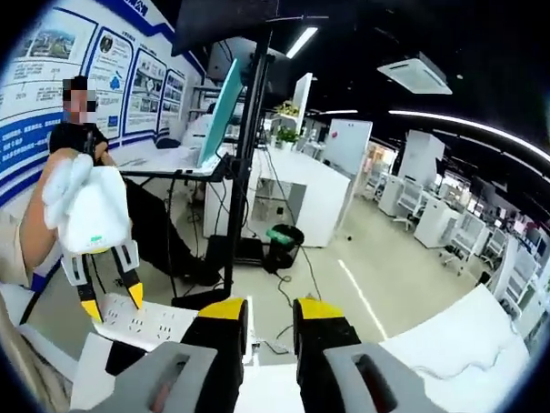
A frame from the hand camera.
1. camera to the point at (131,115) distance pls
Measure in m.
about 1.617m
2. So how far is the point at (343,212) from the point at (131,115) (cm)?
about 274.3cm
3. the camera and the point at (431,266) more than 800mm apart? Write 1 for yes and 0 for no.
1
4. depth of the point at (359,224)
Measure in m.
about 2.717m
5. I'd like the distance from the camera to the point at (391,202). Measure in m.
about 3.326m
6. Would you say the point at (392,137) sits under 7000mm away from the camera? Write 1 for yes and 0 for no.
1
